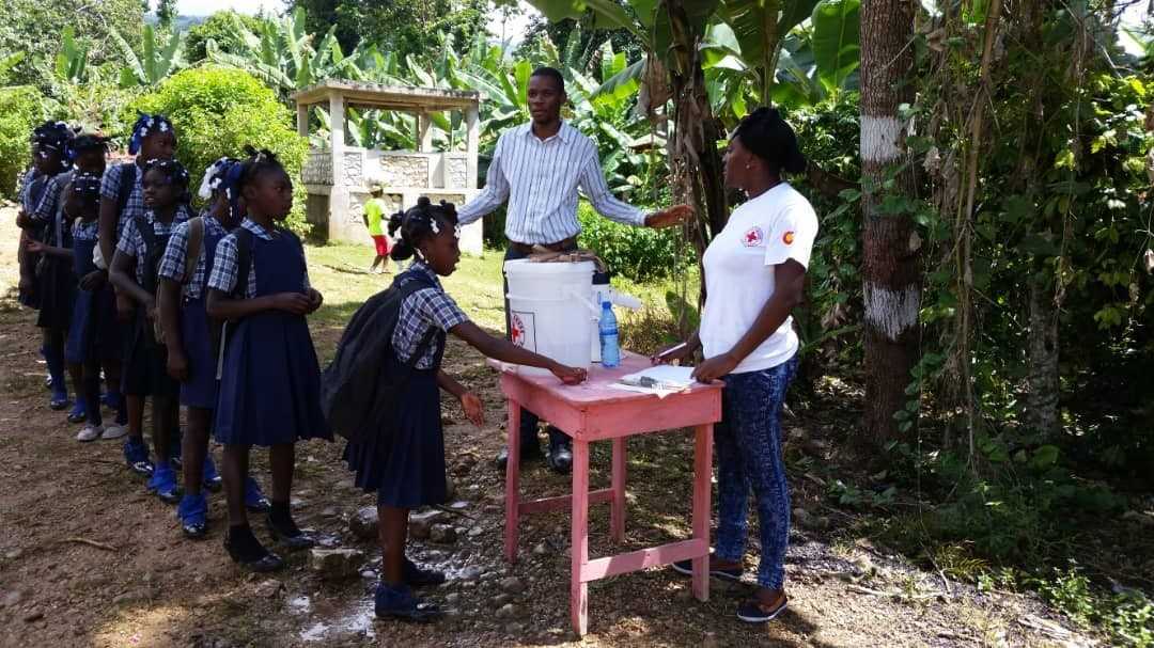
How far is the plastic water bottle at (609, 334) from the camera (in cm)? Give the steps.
Edge pixels: (606, 300), (611, 367)
Real size ≈ 26.2 cm
Size in the image = sqrt((611 - 606)^2 + (367 - 300)^2) = 67 px
Focal length ≈ 920 px
Depth = focal length * real size / size in the image = 920 * 26.2 / 67 = 359.8 cm
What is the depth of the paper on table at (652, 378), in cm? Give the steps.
Edge pixels: (619, 381), (695, 381)
Real size ≈ 27.1 cm
Size in the image = 695 - 619 = 76 px
Depth = focal length * real size / size in the image = 920 * 27.1 / 76 = 328.1 cm
